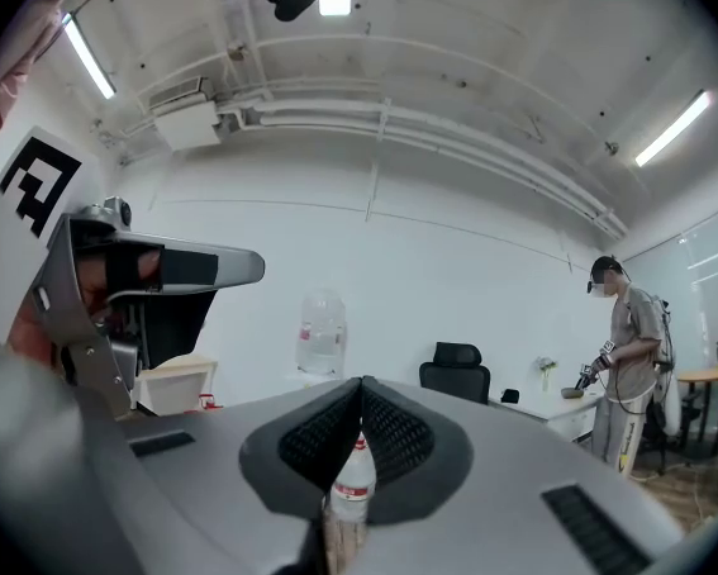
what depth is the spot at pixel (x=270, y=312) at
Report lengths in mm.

1280 mm.

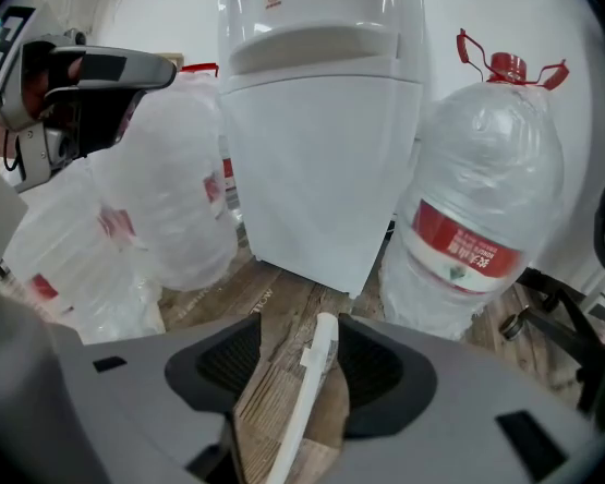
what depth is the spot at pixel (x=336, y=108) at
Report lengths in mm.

154 mm.

